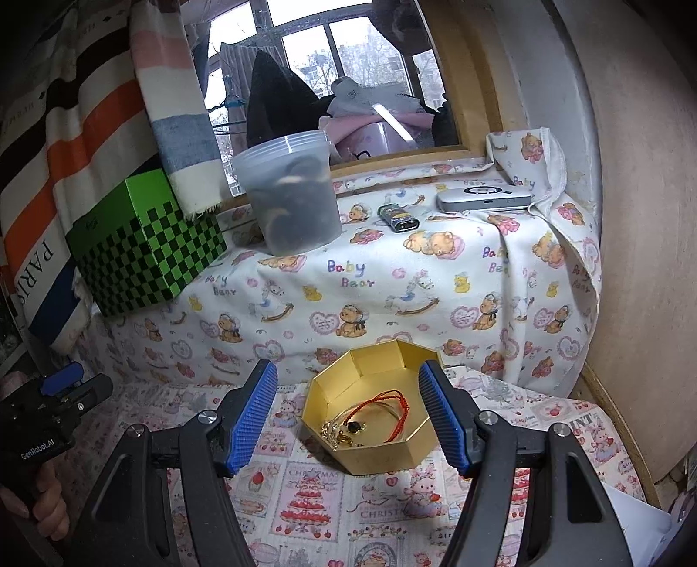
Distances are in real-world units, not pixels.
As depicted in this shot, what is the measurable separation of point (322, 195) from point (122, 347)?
39.5 cm

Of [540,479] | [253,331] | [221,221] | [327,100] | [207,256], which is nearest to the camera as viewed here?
[540,479]

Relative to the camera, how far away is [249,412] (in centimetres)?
8.0

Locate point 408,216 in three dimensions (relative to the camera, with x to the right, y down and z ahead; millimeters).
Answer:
(54, -70, 230)

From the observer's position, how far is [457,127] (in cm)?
30.1

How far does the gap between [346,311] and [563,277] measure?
22.1cm

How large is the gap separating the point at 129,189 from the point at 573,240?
40.0 cm

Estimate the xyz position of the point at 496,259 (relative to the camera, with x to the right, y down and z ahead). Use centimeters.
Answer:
(12.9, -3.0, 20.7)

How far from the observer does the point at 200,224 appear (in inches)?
11.19

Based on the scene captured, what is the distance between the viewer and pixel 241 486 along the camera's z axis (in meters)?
0.178

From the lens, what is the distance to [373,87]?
30.3 cm

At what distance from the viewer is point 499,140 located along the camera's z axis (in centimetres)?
23.4

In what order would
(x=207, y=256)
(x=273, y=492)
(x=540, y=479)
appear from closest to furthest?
1. (x=540, y=479)
2. (x=273, y=492)
3. (x=207, y=256)

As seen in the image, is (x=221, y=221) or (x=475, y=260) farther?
(x=221, y=221)

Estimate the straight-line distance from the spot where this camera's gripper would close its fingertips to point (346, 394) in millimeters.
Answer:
148

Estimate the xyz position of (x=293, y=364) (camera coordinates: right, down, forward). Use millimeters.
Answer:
(-61, 77, 282)

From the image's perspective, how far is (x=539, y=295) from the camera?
0.213 meters

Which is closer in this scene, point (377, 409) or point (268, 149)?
point (268, 149)

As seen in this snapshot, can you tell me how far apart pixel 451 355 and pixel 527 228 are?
0.482ft

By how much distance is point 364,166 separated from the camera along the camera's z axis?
31.6 cm

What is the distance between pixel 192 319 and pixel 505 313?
0.328m

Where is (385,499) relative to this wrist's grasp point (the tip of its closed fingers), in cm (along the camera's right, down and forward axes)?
(2.6, 11.3, 2.2)

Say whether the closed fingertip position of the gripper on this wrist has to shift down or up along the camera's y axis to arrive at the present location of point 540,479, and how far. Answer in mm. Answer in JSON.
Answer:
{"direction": "down", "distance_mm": 20}

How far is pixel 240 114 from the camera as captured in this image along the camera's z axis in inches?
28.05

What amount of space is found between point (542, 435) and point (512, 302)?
169mm

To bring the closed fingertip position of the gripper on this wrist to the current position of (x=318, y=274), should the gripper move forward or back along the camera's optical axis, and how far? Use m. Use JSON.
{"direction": "forward", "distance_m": 0.095}

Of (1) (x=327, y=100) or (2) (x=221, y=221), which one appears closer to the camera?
(2) (x=221, y=221)
